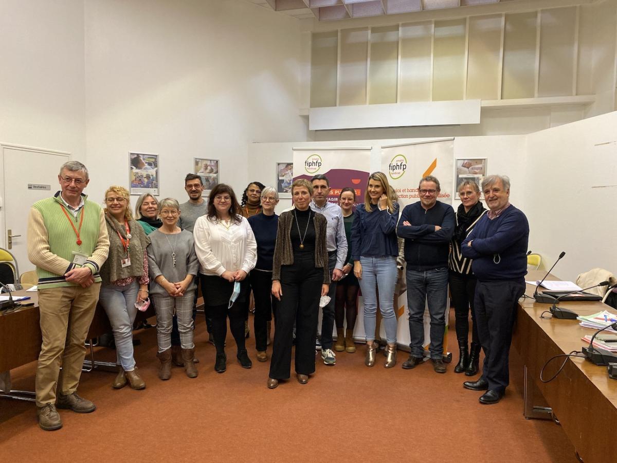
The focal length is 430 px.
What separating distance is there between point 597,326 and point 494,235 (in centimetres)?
81

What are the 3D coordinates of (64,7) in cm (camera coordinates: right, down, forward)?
(-301, -275, 532)

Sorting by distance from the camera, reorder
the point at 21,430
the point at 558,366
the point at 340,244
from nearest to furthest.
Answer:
the point at 558,366 → the point at 21,430 → the point at 340,244

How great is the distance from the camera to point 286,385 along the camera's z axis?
11.3ft

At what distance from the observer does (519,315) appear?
118 inches

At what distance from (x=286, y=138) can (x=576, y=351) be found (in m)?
7.42

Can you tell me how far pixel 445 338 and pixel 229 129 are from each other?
5273mm

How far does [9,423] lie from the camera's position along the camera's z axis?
2.80m

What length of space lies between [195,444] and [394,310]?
2.17 m

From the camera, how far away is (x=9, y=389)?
3.21 metres

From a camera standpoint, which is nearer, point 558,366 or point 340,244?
point 558,366

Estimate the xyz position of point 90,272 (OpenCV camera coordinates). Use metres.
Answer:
(-1.42, 0.27, 2.82)

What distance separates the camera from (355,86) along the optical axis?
29.4ft

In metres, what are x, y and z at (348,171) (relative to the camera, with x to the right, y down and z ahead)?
(0.49, -0.73, 5.20)

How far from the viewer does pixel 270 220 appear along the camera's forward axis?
3.88m

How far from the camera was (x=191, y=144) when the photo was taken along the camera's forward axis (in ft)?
22.8

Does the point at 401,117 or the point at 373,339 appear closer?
the point at 373,339

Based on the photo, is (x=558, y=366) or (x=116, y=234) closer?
(x=558, y=366)

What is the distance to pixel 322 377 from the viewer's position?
3.61 m

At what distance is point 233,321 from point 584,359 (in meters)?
2.61

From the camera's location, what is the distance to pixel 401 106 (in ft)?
28.1

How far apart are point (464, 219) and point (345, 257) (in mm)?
1081

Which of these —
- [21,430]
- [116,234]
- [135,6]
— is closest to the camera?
[21,430]
